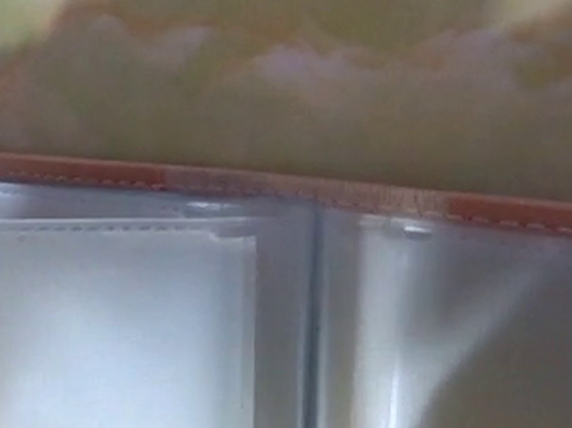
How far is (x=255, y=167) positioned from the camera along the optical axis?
10.5 centimetres

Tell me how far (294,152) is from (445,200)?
0.88 inches

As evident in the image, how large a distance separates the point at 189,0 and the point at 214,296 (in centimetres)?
4.3

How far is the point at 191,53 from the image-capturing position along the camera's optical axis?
0.11 metres

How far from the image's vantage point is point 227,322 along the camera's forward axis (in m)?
0.10

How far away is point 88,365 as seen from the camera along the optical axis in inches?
4.03

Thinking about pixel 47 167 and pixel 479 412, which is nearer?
pixel 479 412

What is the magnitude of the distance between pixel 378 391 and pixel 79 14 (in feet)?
0.24

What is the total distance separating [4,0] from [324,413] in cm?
8.7

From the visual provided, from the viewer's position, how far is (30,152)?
4.99 inches

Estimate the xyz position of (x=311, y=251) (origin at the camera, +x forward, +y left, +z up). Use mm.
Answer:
(98, -3, -5)

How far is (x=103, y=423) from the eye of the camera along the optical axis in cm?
10.3

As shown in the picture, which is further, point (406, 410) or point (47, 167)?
point (47, 167)

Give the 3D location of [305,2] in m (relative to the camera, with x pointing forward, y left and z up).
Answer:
(0.098, -0.002, 0.027)

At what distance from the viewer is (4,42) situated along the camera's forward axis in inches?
4.95

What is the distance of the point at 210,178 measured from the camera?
0.357 feet

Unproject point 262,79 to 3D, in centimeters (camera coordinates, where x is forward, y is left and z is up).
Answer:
(10.3, 0.3, 1.8)

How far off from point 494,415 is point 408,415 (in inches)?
0.43

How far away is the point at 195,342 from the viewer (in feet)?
0.33

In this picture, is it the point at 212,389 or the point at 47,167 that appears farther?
the point at 47,167

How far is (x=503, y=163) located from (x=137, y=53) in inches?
2.25
